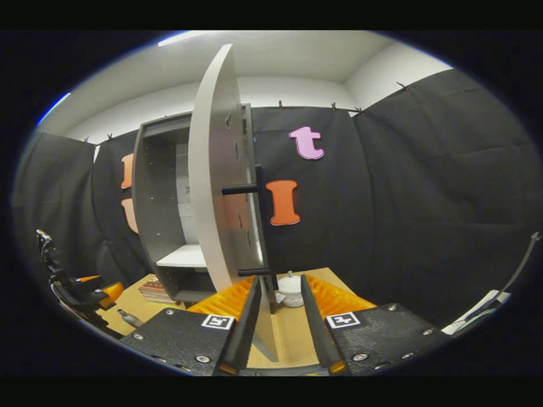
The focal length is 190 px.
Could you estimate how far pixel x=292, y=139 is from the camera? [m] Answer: 1.123 m
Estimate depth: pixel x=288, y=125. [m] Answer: 1.129 m
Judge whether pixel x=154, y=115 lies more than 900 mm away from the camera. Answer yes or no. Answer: yes
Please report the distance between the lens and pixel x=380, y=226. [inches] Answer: 41.5 in
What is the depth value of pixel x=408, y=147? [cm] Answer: 79.4 cm
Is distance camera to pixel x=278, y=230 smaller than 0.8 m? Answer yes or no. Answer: no
